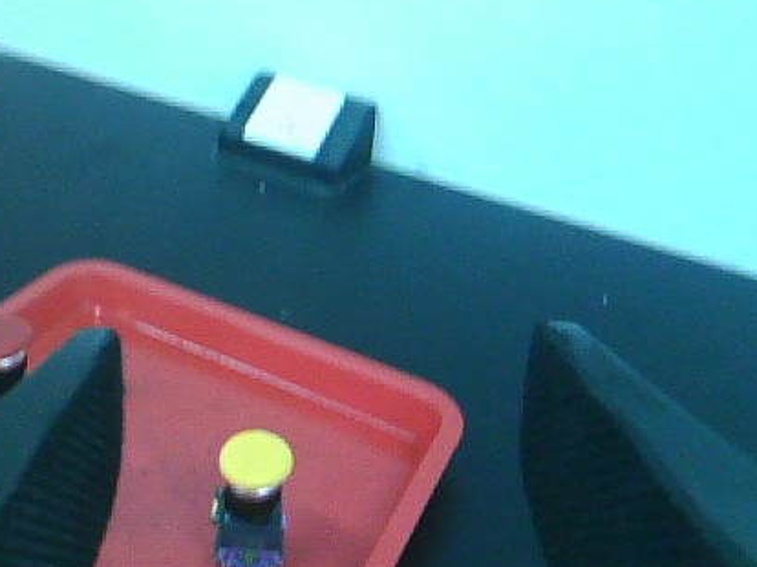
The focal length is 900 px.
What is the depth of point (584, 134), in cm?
87.9
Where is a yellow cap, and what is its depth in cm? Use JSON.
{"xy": [255, 458], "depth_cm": 47.5}
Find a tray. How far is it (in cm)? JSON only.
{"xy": [213, 368], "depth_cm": 65.1}
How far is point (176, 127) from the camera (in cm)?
102.6
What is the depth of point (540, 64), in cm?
87.3
